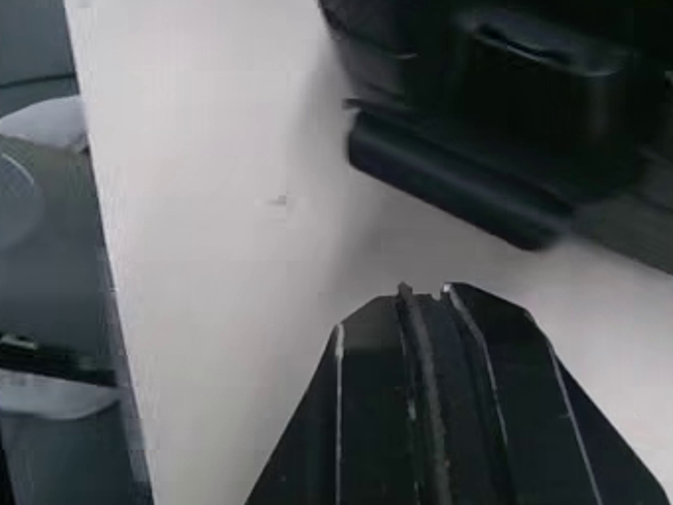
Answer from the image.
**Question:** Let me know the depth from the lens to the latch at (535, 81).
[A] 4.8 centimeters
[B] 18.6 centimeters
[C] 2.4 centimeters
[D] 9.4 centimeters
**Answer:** D

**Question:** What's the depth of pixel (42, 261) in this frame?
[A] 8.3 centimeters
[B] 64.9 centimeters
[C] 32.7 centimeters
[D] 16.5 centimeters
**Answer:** C

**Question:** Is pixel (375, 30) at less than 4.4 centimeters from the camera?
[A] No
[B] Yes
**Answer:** A

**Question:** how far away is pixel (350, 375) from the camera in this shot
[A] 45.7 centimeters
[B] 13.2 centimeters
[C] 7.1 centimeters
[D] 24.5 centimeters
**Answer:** C

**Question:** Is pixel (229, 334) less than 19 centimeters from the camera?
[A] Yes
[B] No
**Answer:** A

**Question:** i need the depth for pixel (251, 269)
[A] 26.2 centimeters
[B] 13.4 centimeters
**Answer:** B

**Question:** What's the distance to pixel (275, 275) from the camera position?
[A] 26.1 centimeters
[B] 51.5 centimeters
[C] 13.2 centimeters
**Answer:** C

